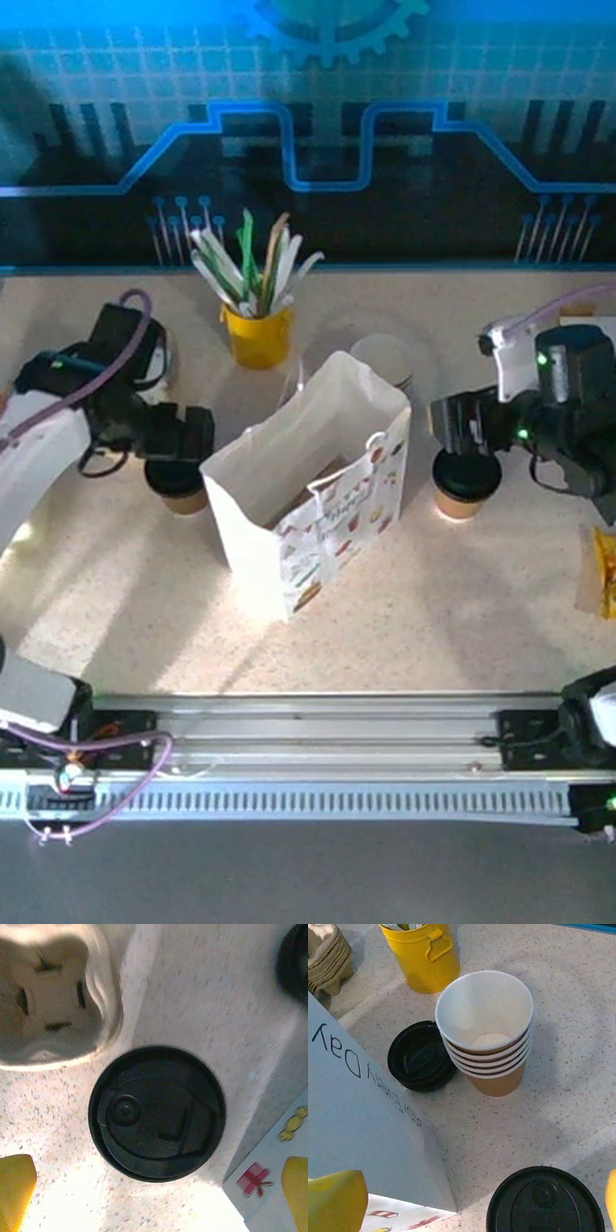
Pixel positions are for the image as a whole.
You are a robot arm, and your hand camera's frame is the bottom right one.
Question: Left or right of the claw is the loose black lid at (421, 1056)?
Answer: Left.

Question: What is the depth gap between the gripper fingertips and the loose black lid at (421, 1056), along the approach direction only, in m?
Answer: Approximately 0.291 m.

